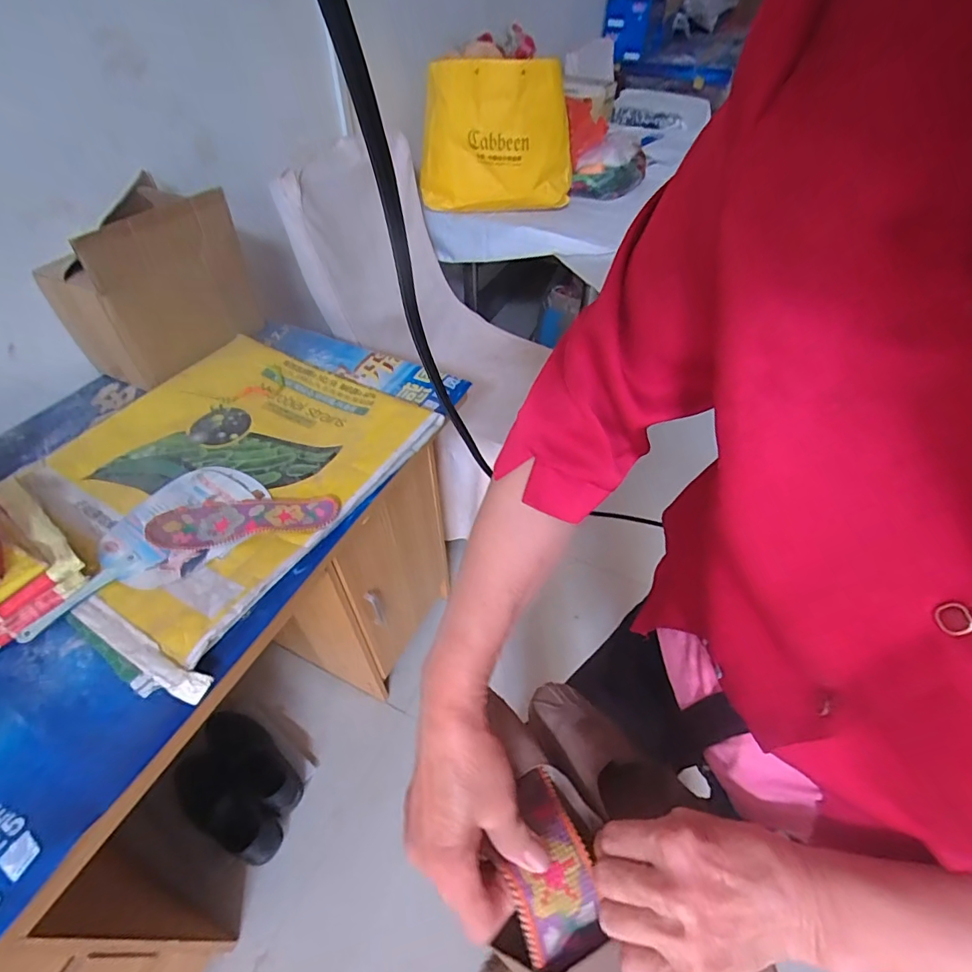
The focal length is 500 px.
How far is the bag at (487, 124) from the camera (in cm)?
125.4
